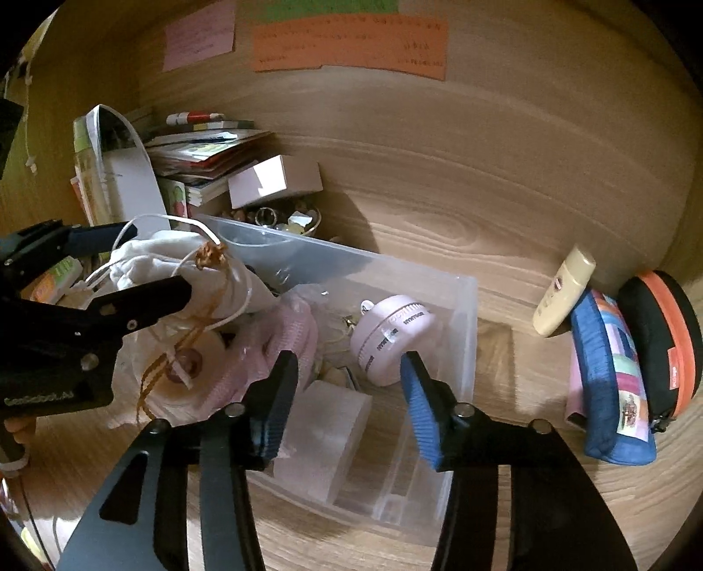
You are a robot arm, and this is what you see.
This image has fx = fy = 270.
The round pink gadget at [395, 338] has a depth from the camera of 0.152 meters.
Along the camera's viewing axis, the pink knitted cloth at [294, 329] is 0.161 meters out.
The camera is separated from the surface at [372, 475] by 0.143 meters.
The camera's distance to the surface at [264, 318] comes out to 0.173 meters.
The frosted white block at [325, 434] and the cream tube at [564, 289] differ in depth, and the closer of them is the frosted white block.
The distance between the lens and the surface at [571, 348] is 0.224 meters.
The camera's distance to the surface at [213, 123] comes out to 0.226 meters.
The estimated depth of the surface at [171, 210] from the camera is 0.234 meters.
